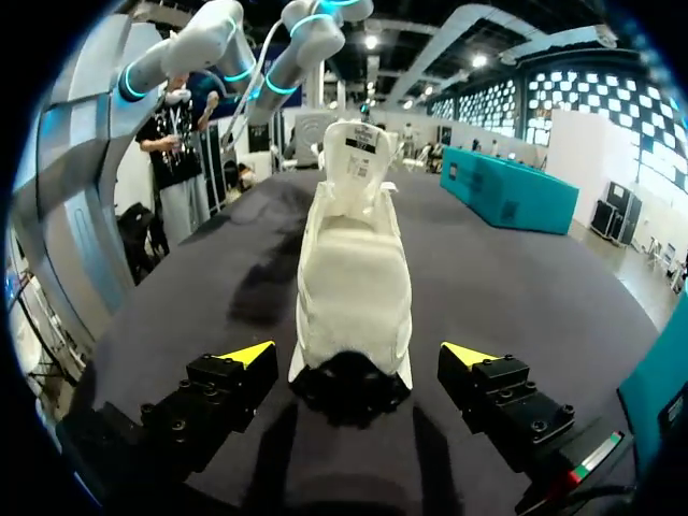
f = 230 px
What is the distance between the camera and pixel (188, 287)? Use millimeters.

240 mm, roughly.

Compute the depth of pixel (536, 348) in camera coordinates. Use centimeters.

Depth: 16.7 cm.

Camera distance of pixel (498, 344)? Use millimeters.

180 mm or so.

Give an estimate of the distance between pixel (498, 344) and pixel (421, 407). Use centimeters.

10.3 cm or so.

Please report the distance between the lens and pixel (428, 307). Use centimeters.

Its depth is about 22.7 cm.

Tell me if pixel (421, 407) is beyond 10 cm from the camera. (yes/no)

Yes

